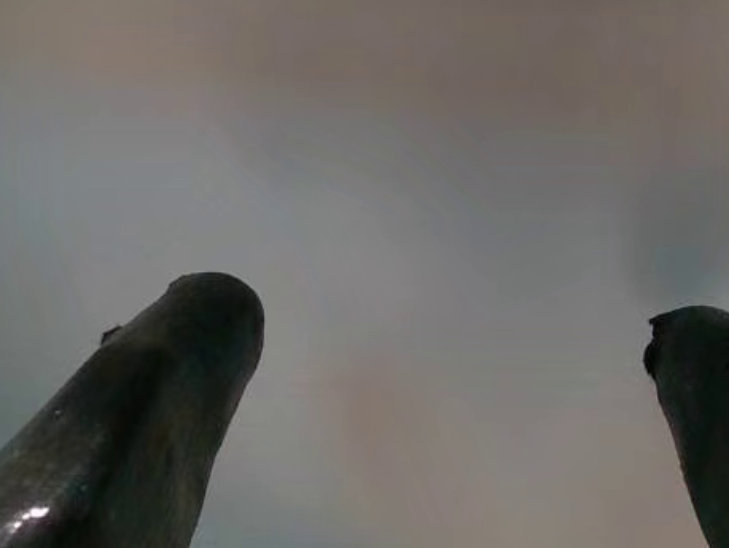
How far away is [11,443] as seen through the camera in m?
0.062

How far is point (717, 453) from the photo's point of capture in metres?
0.077

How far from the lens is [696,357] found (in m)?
0.086

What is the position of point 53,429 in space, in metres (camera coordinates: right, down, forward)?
(-0.029, 0.015, 0.061)

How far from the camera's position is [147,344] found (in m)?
0.072

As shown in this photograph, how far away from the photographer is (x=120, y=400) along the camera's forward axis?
2.50 inches

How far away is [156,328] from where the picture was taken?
0.077 metres

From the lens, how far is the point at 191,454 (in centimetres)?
7.5

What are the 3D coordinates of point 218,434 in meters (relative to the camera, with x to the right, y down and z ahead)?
(-0.020, 0.022, 0.088)

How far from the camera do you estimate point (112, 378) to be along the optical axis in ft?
0.217

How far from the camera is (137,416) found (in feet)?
0.207

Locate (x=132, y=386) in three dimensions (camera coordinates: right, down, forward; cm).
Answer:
(-2.3, 1.1, 6.5)
